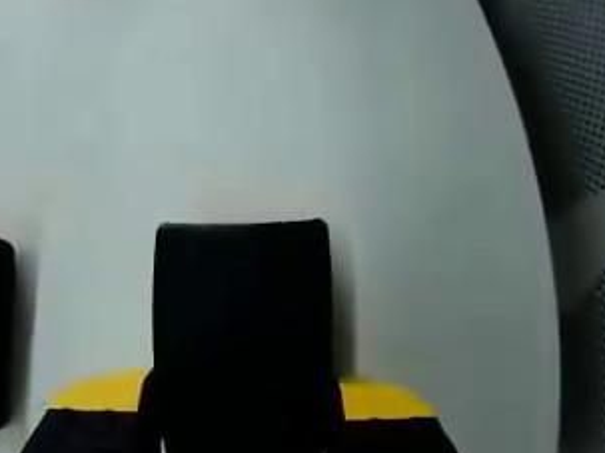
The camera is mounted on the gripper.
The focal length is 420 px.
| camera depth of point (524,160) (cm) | 14.8 |
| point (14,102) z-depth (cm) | 14.6 |
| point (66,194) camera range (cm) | 13.7 |
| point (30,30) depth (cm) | 15.6 |
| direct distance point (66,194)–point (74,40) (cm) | 7.5 |
